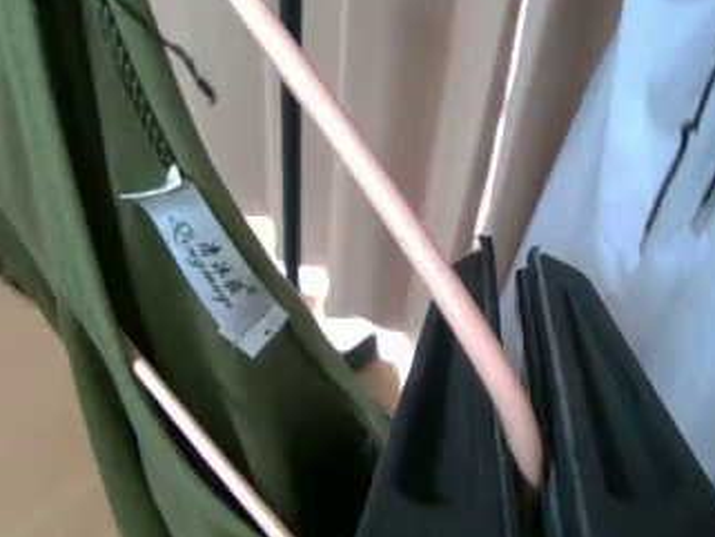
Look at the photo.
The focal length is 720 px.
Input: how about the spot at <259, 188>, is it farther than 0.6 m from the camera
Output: Yes
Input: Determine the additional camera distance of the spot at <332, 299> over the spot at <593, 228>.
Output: 0.847 m
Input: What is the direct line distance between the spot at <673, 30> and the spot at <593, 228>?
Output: 0.135 m
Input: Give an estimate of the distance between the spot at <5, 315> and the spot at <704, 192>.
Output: 1.257 m
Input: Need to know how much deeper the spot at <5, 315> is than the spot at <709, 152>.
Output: 1.012 m
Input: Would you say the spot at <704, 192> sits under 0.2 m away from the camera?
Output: No
